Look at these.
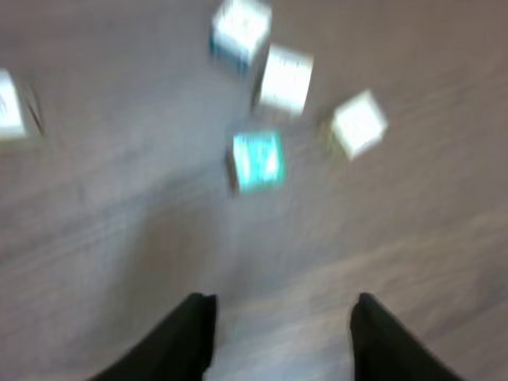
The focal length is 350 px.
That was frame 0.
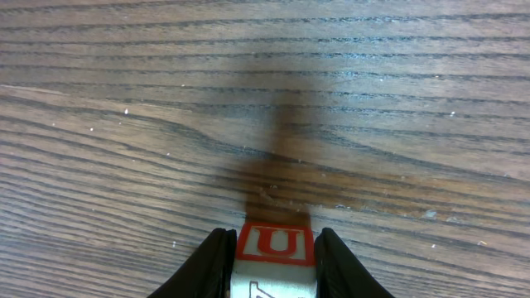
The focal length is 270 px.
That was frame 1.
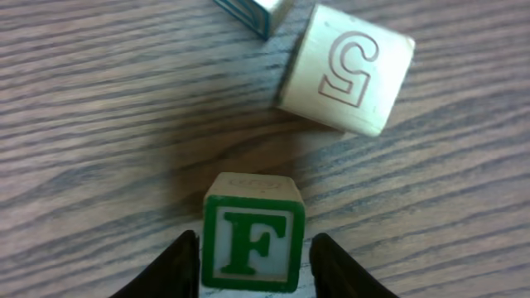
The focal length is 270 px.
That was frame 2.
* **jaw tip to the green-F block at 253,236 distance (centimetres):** 2
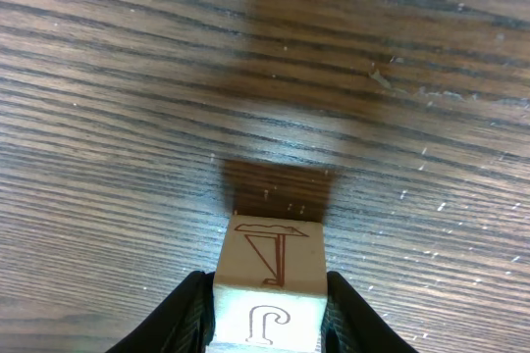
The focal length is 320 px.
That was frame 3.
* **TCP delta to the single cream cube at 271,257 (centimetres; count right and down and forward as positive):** [+0, -1, +0]
